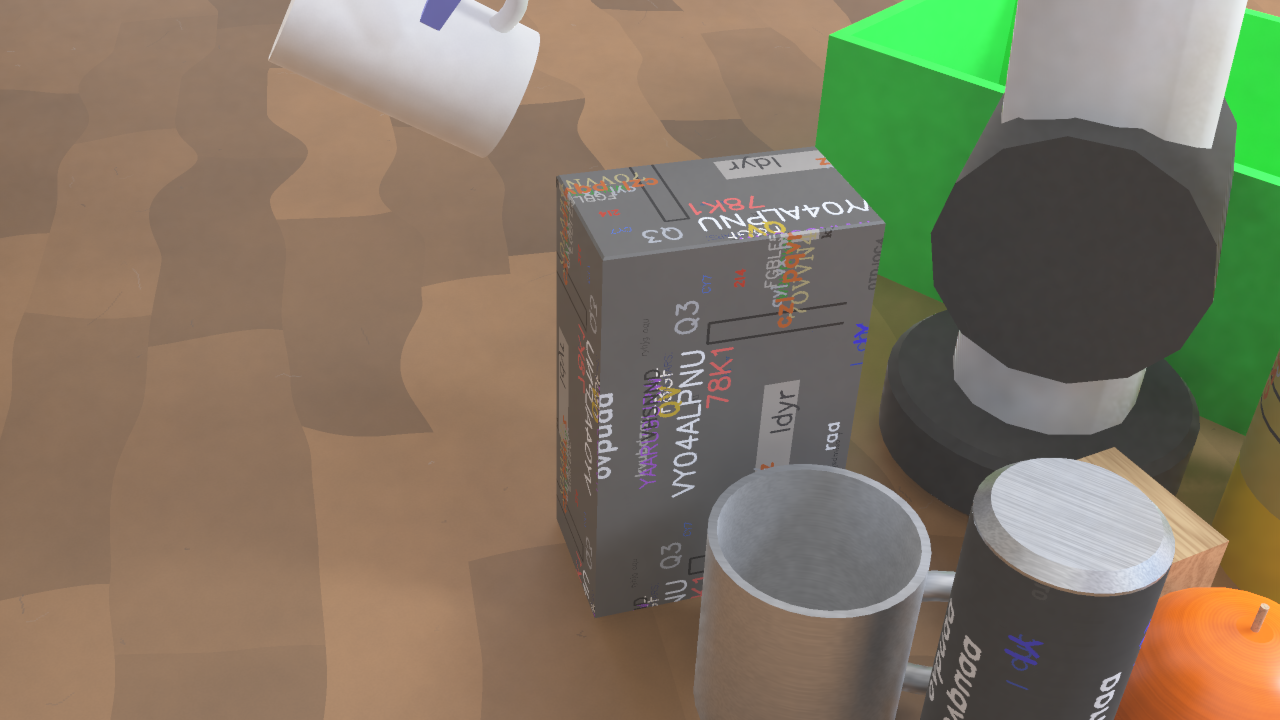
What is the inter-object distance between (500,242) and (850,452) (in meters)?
0.242

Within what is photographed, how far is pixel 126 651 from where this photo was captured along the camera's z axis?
474 mm

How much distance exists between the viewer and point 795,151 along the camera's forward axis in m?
0.467

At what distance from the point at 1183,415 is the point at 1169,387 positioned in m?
0.020

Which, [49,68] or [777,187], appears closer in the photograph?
[777,187]

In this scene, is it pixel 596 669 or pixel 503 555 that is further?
pixel 503 555

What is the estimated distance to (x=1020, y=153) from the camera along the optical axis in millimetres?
464

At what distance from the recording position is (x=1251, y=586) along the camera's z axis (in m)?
0.515

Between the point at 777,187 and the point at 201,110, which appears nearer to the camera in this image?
the point at 777,187

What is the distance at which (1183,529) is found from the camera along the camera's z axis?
1.516 ft

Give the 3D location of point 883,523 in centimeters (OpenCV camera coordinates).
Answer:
(8.3, 5.6, 44.8)

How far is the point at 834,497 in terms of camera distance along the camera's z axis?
1.496 feet

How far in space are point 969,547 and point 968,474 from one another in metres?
0.181

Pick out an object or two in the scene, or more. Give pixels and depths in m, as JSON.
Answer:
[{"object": "box", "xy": [699, 351], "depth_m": 0.436}]

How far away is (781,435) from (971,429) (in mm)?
112

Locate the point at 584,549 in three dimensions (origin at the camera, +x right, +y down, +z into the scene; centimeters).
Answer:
(-2.1, 7.1, 49.4)

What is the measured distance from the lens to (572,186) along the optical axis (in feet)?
1.444

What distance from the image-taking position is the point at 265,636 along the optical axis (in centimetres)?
48.2
